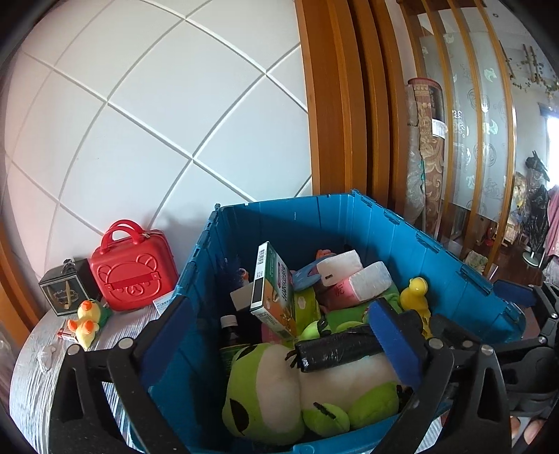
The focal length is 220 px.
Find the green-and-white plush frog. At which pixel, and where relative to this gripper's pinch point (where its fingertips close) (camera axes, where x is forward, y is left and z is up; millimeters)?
(280, 395), offset (33, -1, -117)

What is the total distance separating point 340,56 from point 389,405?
926 mm

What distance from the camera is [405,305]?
0.282 m

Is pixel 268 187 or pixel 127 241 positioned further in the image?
pixel 268 187

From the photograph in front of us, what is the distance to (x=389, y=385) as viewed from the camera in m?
0.155

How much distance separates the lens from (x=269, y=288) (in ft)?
0.905

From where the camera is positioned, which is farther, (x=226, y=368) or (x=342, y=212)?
(x=342, y=212)

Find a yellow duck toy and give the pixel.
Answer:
(86, 321)

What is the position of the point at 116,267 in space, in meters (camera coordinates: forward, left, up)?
(0.513, 0.497, -0.096)

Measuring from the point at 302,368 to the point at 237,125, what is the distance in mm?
731

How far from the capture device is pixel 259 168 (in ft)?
2.486

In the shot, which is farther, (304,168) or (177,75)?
(304,168)

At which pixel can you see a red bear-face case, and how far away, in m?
(133, 269), 0.539 m

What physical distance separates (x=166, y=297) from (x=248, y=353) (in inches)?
18.56

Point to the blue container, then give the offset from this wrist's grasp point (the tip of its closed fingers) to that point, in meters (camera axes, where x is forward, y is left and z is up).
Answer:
(437, 251), offset (0.138, -0.248, 0.010)

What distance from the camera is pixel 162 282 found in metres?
0.594

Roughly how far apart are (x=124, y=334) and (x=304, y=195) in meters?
0.851

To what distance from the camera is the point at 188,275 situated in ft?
0.875

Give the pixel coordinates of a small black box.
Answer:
(65,293)

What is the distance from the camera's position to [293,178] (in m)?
0.822

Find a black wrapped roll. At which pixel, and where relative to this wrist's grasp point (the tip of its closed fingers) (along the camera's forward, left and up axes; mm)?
(335, 349), offset (46, -54, -72)

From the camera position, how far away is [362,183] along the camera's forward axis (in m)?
0.772

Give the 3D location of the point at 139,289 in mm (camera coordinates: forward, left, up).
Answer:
(566, 445, -170)
